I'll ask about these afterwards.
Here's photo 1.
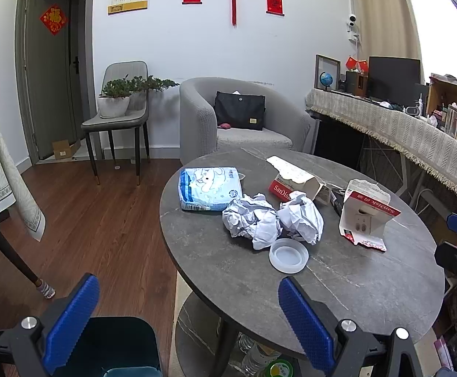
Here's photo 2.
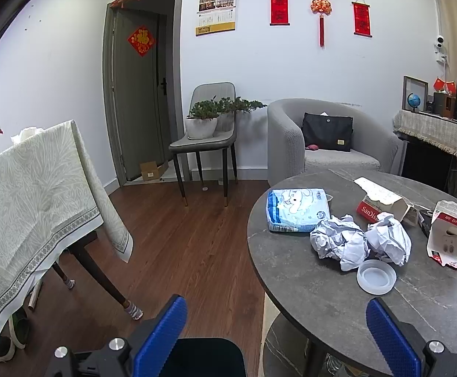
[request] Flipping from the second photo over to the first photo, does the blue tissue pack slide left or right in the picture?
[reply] left
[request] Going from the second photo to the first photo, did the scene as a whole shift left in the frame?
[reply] yes
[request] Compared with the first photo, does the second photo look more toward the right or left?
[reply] left
